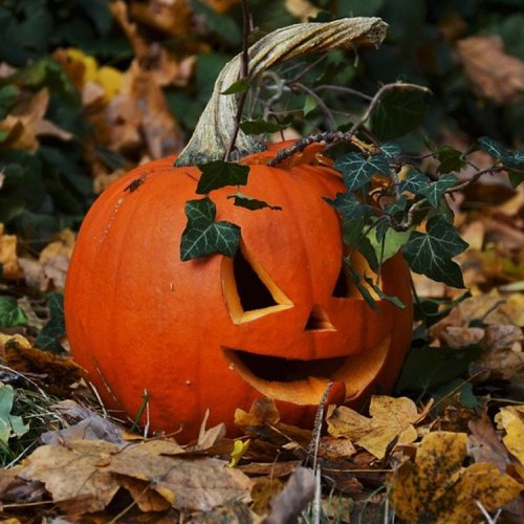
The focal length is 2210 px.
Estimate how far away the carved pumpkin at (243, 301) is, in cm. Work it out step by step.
Opposite edges: (64, 290), (411, 290)
Real span ≈ 23.6 cm
Span in pixels = 411 − 64 = 347 px
Distance from the camera = focal length × real span ÷ span in pixels = 2210 × 23.6 ÷ 347 = 150.3 cm
